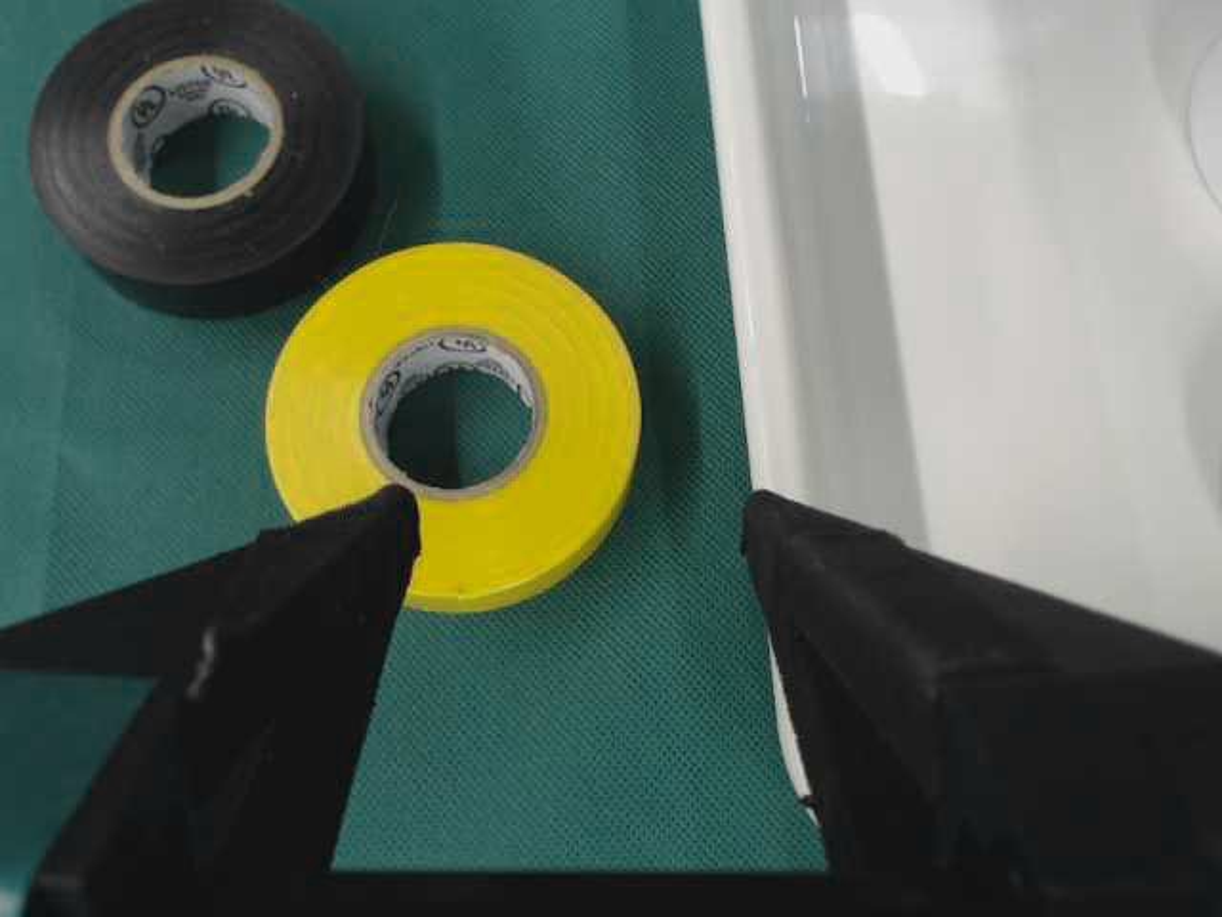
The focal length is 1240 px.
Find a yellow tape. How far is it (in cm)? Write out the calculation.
Pixel: (430, 310)
Opposite edges: (314, 307), (606, 532)
Apparent size = √((606 - 314)² + (532 - 307)²) = 369 px
Real size ≈ 7.4 cm
Distance from the camera = focal length × real size / apparent size = 1240 × 7.4 / 369 = 24.9 cm
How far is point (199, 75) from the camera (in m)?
0.267
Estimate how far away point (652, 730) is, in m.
0.245
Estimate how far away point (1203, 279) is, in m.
0.273
